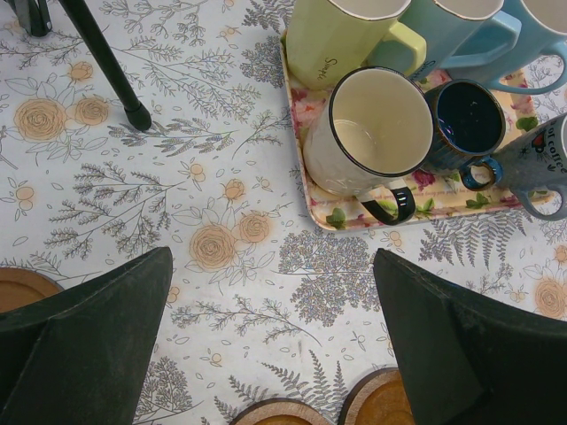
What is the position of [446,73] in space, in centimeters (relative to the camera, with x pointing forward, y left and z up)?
(39.6, -19.6, 16.4)

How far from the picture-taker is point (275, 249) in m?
0.32

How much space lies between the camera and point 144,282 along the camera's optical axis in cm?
11.9

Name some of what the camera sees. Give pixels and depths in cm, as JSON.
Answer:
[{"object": "cream cup", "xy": [376, 124], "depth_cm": 31.8}, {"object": "floral tray", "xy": [354, 217], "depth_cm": 33.7}]

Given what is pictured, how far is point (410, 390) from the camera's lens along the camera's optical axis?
111 millimetres

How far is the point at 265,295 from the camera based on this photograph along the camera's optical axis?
1.008 feet

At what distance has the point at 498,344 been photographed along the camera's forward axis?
0.07 metres

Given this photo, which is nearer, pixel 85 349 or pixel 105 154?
pixel 85 349

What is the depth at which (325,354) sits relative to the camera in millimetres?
309

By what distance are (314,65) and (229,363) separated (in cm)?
26.5

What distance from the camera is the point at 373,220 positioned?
33.3 centimetres

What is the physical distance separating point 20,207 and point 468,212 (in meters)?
0.41

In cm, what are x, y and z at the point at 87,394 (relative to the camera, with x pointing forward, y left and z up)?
(8.3, 4.6, -4.3)

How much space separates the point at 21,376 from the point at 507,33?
1.266 ft

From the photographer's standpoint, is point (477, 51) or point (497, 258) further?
point (497, 258)

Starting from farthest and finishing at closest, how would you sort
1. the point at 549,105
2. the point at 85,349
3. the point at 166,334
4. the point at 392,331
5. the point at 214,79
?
the point at 549,105, the point at 214,79, the point at 166,334, the point at 392,331, the point at 85,349

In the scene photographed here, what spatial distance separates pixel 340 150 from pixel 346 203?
0.311 ft

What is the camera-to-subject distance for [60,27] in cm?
31.2
